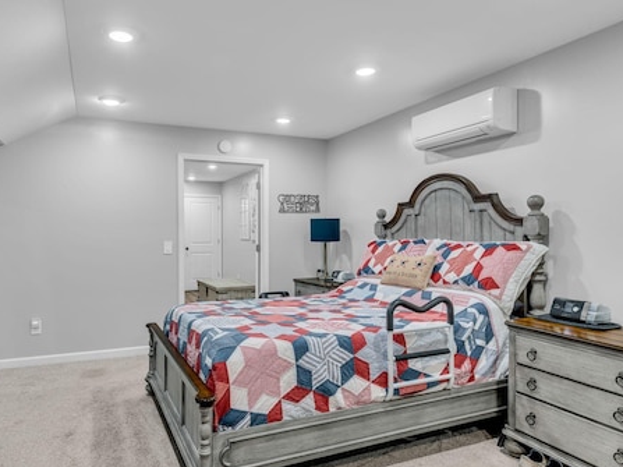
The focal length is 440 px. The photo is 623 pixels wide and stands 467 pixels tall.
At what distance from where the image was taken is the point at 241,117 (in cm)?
429

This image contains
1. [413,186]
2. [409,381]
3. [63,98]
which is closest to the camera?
[409,381]

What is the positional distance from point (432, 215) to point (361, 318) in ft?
4.77

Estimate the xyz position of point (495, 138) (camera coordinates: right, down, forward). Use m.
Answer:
(1.31, -0.68, 3.32)

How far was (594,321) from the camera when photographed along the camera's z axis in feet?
7.97

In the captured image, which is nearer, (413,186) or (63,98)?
(63,98)

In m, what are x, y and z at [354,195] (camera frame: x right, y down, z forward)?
(0.45, -0.41, 4.88)

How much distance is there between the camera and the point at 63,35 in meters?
2.46

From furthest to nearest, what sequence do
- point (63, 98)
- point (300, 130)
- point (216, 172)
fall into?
point (216, 172) → point (300, 130) → point (63, 98)

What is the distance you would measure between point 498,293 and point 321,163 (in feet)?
9.80

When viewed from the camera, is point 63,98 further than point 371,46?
Yes

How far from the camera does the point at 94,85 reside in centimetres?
327

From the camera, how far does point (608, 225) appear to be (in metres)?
2.68

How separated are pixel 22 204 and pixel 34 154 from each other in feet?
1.57

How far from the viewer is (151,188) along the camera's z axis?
4388 millimetres

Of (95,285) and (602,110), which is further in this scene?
(95,285)

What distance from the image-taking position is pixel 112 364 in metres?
3.99

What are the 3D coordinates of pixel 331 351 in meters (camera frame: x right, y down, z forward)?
(0.09, 0.59, 2.19)

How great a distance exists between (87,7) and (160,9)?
1.22 feet

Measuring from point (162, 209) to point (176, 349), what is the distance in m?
2.20

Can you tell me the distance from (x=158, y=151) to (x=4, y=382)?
2.51 m

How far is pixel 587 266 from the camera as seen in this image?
2765mm

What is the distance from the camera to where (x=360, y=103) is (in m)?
3.98
